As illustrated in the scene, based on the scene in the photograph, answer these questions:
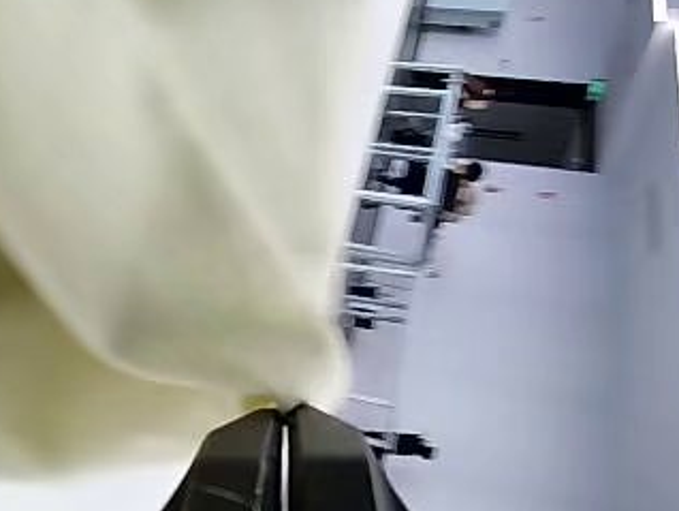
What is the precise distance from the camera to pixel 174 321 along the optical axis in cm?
9.7

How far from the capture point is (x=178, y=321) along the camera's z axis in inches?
3.83

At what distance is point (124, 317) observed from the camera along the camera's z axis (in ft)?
0.323

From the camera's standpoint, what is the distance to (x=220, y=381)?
95 millimetres
